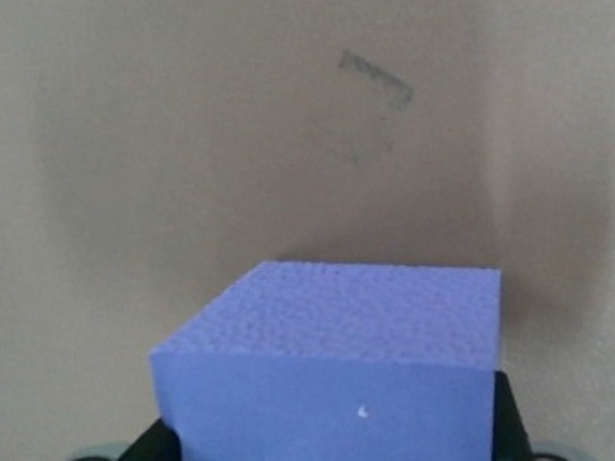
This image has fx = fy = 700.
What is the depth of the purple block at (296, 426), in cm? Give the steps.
Physical span ≈ 5.4 cm
Endpoints: (171, 426), (490, 426)
Apparent span = 490 - 171 = 319 px
Depth = focal length · physical span / apparent span = 700 · 5.4 / 319 = 11.8 cm
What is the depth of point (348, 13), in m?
0.17
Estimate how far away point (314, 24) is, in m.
0.17
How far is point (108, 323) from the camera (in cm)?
18.9
